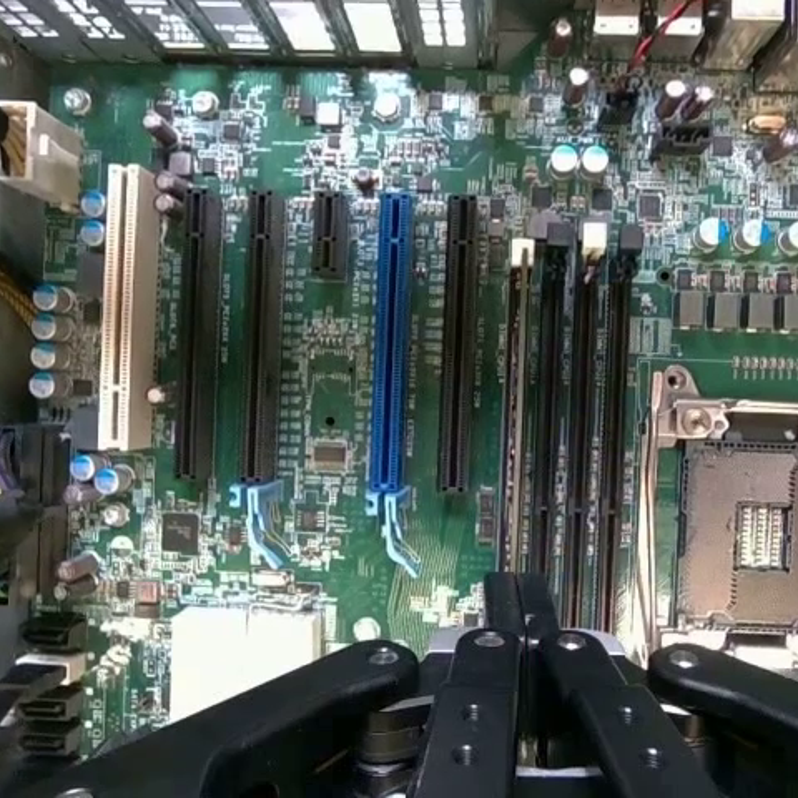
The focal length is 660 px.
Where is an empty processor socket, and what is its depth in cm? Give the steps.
Location: (758, 516)
Endpoints: (756, 631), (768, 444)
Apparent span = √((768 - 756)² + (631 - 444)²) = 187 px
Real span ≈ 5.8 cm
Distance = focal length × real span / apparent span = 660 × 5.8 / 187 = 20.5 cm
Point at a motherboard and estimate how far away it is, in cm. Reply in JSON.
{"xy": [333, 414], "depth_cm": 20.7}
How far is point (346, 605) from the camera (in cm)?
20.7
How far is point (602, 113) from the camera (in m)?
0.196
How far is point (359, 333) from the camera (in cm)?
20.7
